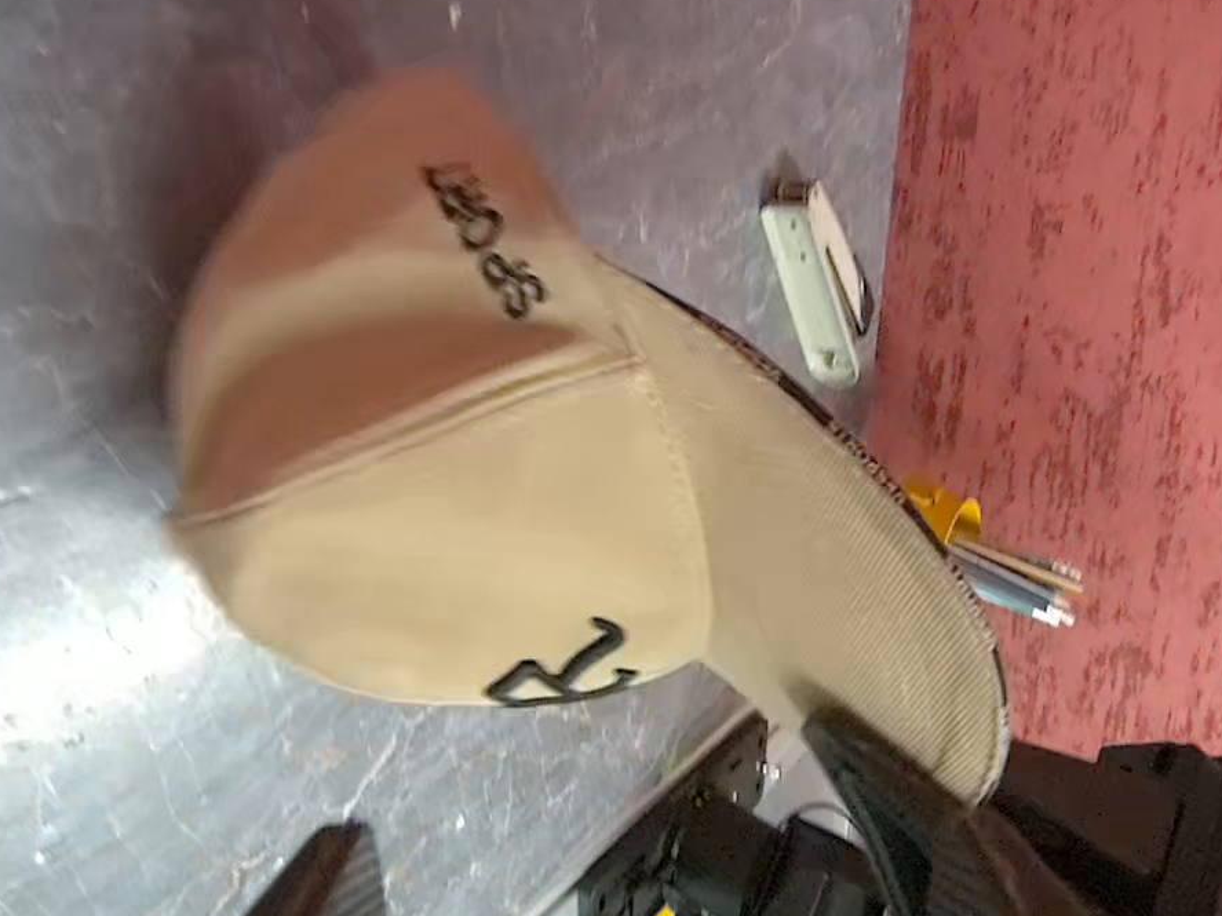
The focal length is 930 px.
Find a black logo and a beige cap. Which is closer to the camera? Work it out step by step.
Black logo: at (507, 690), depth ≈ 24.6 cm
Beige cap: at (517, 495), depth ≈ 22.1 cm
Comparison: 22.1 < 24.6
Closer: beige cap
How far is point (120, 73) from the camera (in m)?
0.27
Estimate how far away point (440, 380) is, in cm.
21.5
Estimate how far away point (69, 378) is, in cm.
27.5
